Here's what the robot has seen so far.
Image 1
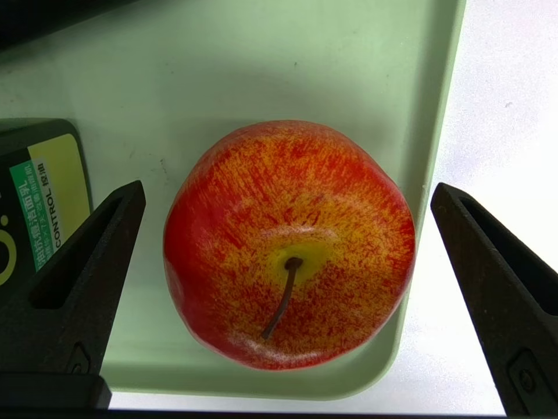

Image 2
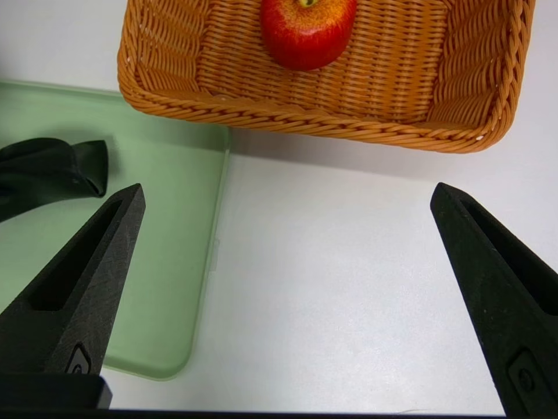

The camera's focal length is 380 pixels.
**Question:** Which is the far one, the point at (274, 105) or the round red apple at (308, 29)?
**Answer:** The point at (274, 105)

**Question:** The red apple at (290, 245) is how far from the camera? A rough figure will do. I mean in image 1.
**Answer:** Roughly 10 cm

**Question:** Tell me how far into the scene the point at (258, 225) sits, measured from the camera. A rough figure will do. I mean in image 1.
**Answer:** Roughly 10 cm

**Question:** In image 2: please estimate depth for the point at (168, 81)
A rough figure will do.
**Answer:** Roughly 32 cm

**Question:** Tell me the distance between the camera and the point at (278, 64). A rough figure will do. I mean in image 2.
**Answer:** Roughly 36 cm

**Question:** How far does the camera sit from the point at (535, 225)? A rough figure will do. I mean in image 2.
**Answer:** Roughly 35 cm

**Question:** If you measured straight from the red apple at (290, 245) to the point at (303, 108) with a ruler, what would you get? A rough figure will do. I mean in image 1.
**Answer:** Roughly 7 cm

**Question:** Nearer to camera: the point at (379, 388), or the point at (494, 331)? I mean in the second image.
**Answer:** The point at (494, 331)

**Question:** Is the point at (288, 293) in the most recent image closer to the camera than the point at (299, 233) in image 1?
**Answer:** No

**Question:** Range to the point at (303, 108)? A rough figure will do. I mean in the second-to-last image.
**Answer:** Roughly 15 cm

